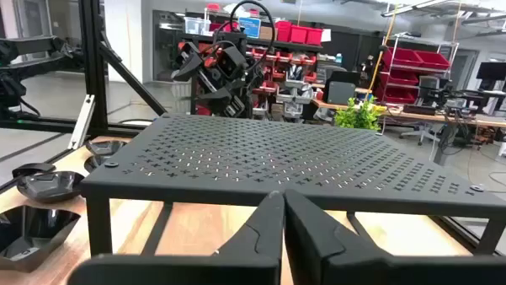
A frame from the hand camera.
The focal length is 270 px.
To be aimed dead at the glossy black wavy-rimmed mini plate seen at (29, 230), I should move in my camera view down.
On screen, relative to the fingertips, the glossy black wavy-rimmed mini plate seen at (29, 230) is lower.
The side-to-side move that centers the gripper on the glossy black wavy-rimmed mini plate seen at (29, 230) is 28.8 centimeters to the left.
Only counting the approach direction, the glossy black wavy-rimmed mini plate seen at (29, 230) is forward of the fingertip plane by 18.1 centimeters.
